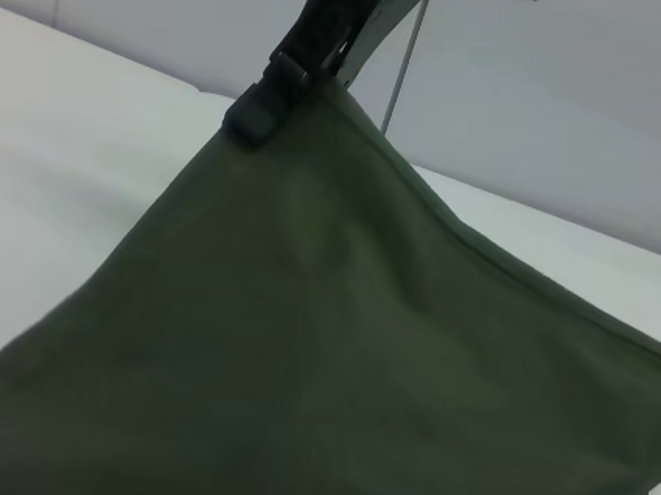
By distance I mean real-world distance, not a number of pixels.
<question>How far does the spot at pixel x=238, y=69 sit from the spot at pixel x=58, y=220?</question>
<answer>approx 17.3 in</answer>
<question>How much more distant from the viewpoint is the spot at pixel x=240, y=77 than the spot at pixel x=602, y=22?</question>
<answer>The spot at pixel x=240, y=77 is farther by 4.8 in.</answer>
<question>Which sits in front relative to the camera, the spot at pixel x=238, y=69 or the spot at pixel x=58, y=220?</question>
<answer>The closer one is the spot at pixel x=58, y=220.</answer>
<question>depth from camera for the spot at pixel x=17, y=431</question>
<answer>Roughly 12.1 in.</answer>
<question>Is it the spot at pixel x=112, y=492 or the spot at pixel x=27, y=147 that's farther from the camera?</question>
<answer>The spot at pixel x=27, y=147 lies farther out.</answer>
